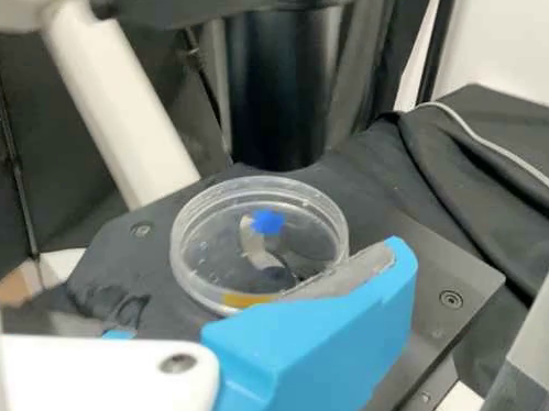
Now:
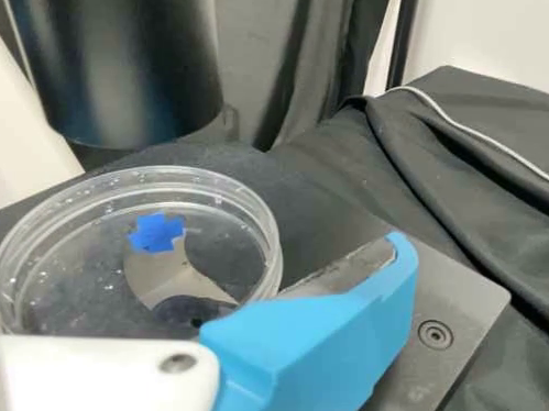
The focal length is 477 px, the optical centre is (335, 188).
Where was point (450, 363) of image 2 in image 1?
[460, 317]
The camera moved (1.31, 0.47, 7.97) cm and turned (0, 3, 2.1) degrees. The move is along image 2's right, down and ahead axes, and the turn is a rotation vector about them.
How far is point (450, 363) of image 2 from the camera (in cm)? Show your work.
Same point in image 1: (460, 317)
Lens distortion: small
With the camera's turn undone = (460, 317) rotated by (0, -3, -2.1) degrees = (438, 311)
Shift in y = 311 - 363 = -52 px
Pixels from centre = 311 - 188 = 123 px
Depth = (focal length * move down - pixels from centre * move ahead) / shift = (477 * 0.47 - 123 * 7.97) / (-52) = (224.19 - 980.31) / (-52) = -756.12 / (-52) = 14.5 cm
